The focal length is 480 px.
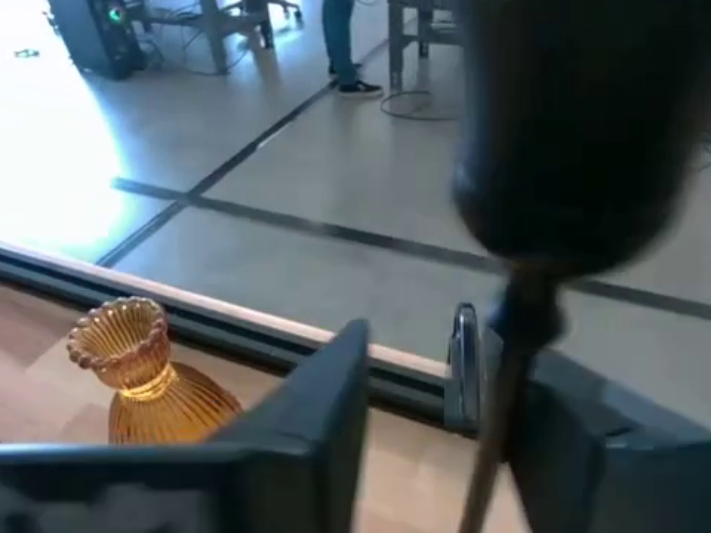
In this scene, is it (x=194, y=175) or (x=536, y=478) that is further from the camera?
(x=194, y=175)

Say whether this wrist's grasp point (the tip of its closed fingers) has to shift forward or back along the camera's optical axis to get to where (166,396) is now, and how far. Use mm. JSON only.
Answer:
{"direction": "forward", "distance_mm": 126}

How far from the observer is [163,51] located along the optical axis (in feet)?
10.972

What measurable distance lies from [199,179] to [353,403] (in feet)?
7.419

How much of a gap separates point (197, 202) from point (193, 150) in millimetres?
497

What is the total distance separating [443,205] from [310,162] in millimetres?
690

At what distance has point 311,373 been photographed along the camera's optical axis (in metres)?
0.078

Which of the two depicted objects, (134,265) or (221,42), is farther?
(221,42)

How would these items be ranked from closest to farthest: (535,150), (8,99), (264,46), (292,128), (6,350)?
1. (535,150)
2. (6,350)
3. (292,128)
4. (8,99)
5. (264,46)

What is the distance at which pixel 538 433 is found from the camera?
7.5 centimetres

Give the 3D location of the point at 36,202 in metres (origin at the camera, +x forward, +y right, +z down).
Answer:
(2.139, -1.354, -0.275)

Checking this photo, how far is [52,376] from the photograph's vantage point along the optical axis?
1.012 ft

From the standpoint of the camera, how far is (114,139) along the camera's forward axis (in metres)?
2.555

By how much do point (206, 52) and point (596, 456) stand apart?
12.178 ft

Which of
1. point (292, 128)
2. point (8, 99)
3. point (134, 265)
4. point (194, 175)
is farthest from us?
point (8, 99)

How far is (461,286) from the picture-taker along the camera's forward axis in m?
1.584

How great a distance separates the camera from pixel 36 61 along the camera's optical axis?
11.560 ft

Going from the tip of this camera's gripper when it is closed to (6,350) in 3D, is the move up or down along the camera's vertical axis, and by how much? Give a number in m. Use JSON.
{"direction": "down", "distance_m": 0.036}

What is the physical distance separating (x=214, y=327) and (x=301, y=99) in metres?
2.716

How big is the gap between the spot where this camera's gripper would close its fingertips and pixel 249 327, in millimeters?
218

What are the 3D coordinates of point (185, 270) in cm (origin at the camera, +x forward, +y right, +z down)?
(173.2, -58.9, 1.3)

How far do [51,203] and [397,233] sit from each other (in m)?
1.483

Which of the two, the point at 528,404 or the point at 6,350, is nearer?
the point at 528,404

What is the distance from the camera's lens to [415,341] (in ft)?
4.659

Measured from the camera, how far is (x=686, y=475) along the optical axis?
0.043 m

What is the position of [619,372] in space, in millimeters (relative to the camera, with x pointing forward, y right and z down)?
(1293, 737, 295)

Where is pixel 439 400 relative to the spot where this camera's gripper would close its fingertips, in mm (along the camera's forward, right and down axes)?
(153, 28, 55)
